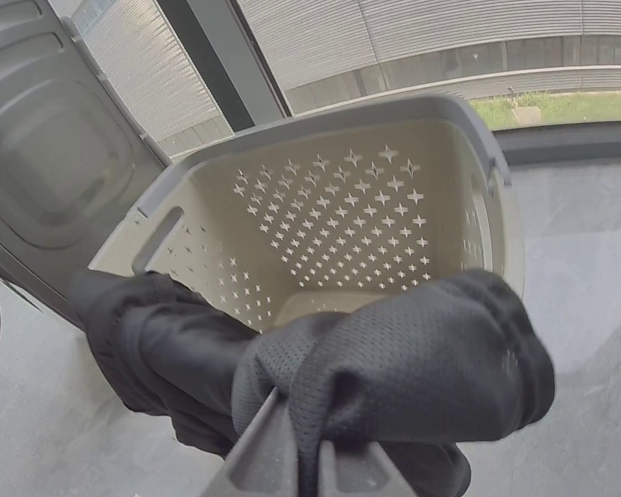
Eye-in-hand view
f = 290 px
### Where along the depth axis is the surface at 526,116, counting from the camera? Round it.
about 0.51 metres

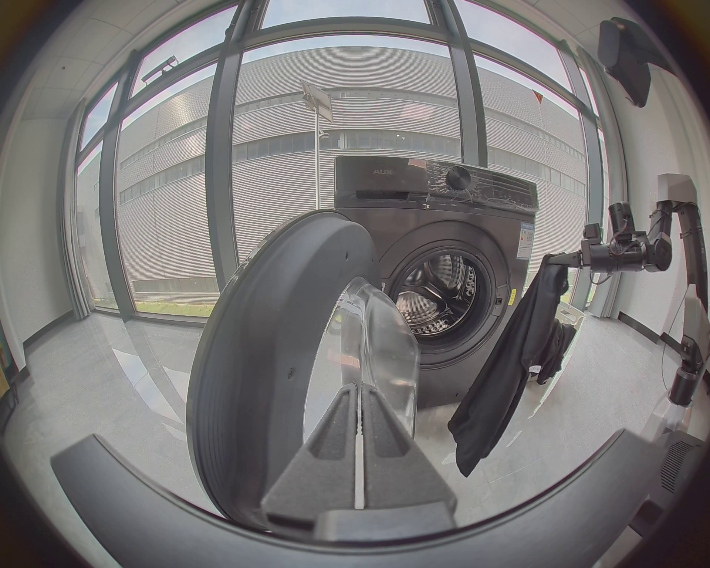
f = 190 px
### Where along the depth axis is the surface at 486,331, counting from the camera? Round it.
about 0.53 metres

